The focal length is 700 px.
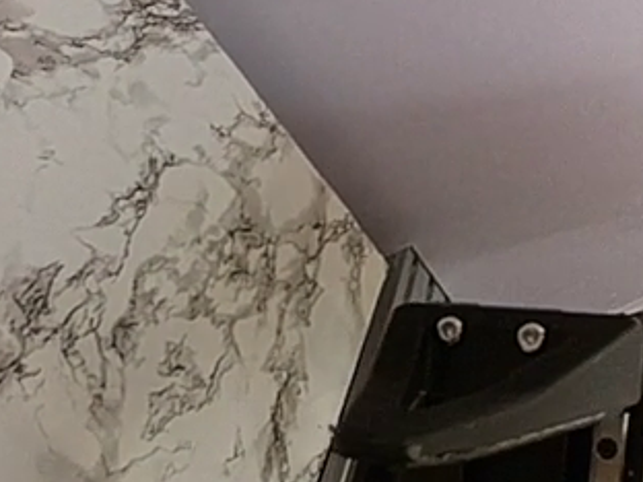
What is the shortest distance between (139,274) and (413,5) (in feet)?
1.109

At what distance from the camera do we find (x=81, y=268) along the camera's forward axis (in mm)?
358

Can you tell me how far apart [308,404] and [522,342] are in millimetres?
325

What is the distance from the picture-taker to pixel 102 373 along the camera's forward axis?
33.9 cm

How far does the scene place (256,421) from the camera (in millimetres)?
416

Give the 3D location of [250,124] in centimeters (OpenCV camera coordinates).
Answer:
(-5.8, -9.5, 56.5)

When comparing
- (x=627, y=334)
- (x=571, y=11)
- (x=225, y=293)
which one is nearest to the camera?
(x=627, y=334)

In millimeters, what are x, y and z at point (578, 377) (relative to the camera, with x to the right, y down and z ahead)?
(52, 28, 133)

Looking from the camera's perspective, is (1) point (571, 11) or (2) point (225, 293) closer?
(2) point (225, 293)

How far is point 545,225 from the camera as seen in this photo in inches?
25.33

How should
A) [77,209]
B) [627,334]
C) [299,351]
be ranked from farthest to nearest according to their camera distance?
[299,351] → [77,209] → [627,334]

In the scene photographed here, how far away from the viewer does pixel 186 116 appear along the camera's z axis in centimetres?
49.8

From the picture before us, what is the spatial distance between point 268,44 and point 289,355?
0.970 feet

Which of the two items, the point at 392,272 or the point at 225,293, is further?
the point at 392,272

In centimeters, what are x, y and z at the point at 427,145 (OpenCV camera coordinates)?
(9.7, -8.8, 63.2)

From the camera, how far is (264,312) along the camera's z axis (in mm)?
471

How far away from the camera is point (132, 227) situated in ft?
1.324

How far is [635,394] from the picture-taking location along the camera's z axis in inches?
5.67

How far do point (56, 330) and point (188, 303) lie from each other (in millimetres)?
101

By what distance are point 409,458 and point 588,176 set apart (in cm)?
55.7

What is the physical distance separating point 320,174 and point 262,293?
221 mm

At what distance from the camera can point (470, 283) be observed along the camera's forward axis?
0.695m

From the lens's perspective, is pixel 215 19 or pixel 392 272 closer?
pixel 215 19
